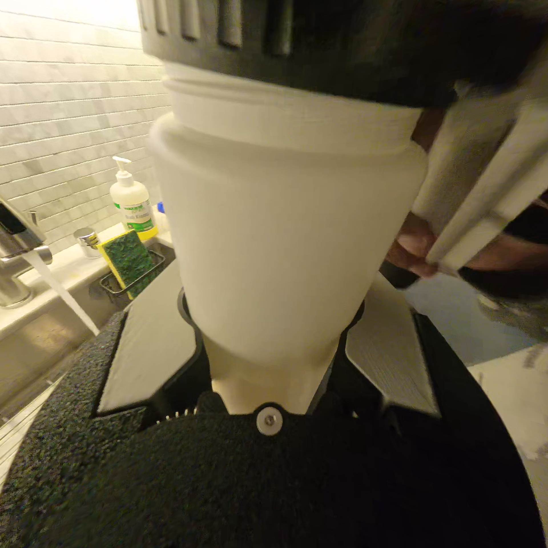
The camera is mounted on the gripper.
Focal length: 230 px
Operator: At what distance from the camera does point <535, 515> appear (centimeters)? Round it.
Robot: Approx. 4 cm.
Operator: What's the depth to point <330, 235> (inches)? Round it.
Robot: Approx. 2 in.
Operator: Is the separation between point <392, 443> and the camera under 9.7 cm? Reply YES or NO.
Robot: YES.
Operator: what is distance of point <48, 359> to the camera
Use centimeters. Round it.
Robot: Approx. 49 cm.
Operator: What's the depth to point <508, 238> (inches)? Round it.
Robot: Approx. 3 in.
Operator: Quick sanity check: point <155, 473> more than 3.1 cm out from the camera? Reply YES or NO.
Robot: YES.
